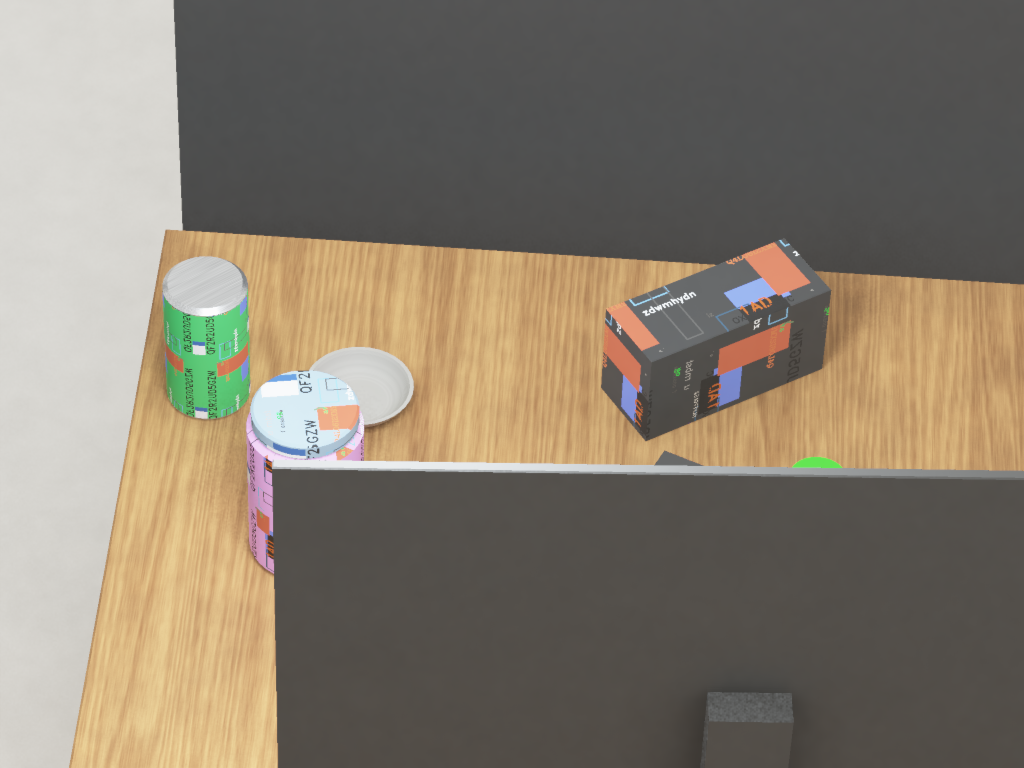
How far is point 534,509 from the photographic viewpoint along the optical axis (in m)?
2.560

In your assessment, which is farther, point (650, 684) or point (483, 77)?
point (483, 77)

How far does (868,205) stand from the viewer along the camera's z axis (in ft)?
11.613

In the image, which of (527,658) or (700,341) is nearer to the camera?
(527,658)

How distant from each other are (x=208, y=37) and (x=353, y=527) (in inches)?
38.27

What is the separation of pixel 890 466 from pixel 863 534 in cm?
64.5

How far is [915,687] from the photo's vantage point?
268.4 cm

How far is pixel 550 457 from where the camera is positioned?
3.215 metres

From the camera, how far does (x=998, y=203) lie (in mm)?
3528

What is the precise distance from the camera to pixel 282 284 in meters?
3.342

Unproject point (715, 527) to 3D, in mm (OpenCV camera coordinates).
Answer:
(127, 90, 2573)

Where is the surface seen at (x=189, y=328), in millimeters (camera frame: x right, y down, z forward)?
(-248, -43, 3158)

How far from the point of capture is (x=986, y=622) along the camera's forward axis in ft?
8.657

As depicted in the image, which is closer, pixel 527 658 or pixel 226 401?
pixel 527 658

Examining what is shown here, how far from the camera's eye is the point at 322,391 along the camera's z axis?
3.049 metres

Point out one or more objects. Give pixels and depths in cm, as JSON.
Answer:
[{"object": "can", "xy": [206, 337], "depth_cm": 316.3}]

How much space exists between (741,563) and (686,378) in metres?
0.617

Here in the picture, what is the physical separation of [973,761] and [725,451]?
543 millimetres
